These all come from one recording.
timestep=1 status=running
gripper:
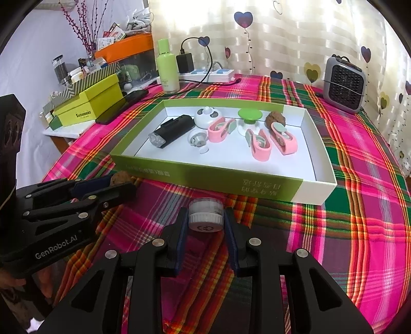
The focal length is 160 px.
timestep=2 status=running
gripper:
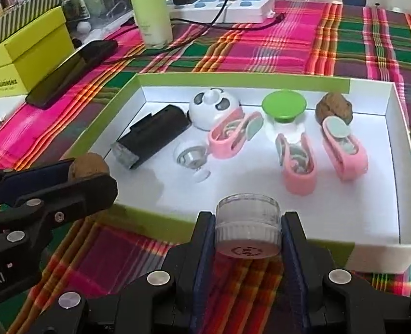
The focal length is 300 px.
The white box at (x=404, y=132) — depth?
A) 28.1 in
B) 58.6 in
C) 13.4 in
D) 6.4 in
D)
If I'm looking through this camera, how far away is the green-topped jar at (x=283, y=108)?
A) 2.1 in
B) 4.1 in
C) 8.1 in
C)
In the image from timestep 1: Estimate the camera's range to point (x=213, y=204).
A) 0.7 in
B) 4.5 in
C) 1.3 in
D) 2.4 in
B)
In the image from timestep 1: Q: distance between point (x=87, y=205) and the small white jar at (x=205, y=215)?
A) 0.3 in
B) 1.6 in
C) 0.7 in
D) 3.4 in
D)
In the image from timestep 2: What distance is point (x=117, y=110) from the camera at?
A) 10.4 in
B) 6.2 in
A)
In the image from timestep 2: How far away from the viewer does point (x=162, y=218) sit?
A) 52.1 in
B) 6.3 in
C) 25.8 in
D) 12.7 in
B)
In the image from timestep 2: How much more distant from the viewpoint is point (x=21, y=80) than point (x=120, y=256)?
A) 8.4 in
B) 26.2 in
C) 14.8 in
A)
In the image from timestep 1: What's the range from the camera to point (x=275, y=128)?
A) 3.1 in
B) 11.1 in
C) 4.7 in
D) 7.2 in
D)
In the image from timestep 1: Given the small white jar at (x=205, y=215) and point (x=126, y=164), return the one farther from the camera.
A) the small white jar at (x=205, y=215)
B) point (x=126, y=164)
B)
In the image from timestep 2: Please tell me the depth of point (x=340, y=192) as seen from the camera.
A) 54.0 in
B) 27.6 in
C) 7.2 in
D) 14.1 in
C)
